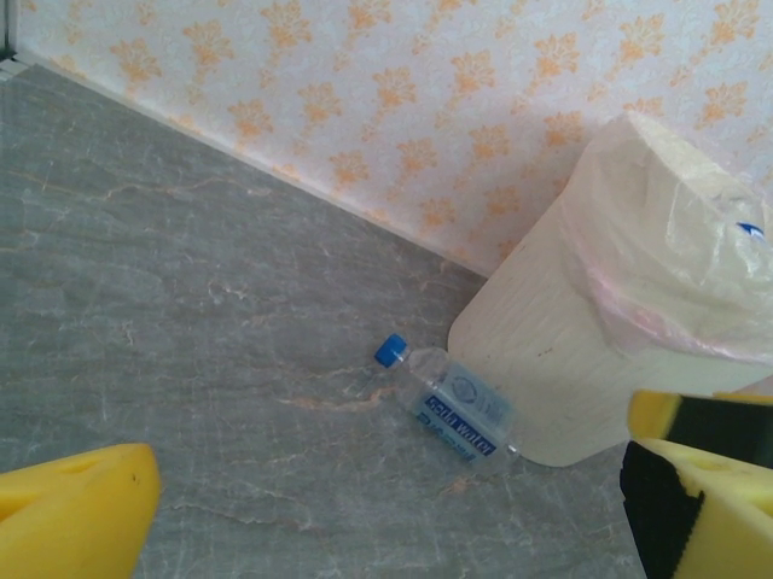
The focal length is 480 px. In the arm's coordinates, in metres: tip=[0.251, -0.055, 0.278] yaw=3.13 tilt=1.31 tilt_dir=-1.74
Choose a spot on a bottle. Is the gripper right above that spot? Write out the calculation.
Bottle: pixel (439, 391)
Going straight down, the gripper lands: below the image
Offset right in the image ≈ 0.180 m
Offset up in the image ≈ 0.208 m
Image right, in the arm's axes = (cos(yaw), sin(yaw)) = (cos(3.13), sin(3.13)) = (-1.000, 0.012)
Image up, in the arm's axes = (-sin(yaw), cos(yaw)) = (-0.012, -1.000)
Move = offset right * image right + offset up * image up = 0.180 * (-1.000, 0.012) + 0.208 * (-0.012, -1.000) = (-0.182, -0.206) m
Goal = tip + move = (0.251, -0.055) + (-0.182, -0.206) = (0.069, -0.261) m
Length of the move = sqrt((-0.182)^2 + (-0.206)^2) = 0.275 m
Lined up (within 0.02 m)? 0.275 >= 0.02, so no
